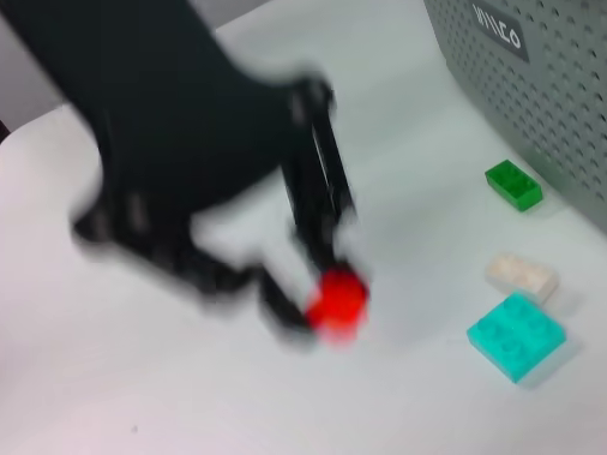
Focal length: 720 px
Question: Which is safer from a crop that removes the top part of the photo, the green block at column 514, row 185 or the turquoise block at column 516, row 333?
Answer: the turquoise block

Question: Which vertical edge of the picture, right or left, is nearest to the green block at column 514, row 185?
Answer: right

Question: If the turquoise block at column 516, row 333 were pushed sideways toward the image's nearest edge, would it go right or left?
Answer: right

Question: Would the turquoise block at column 516, row 333 be cut away before the middle if you cropped the photo bit by bit from its left side?
Answer: no

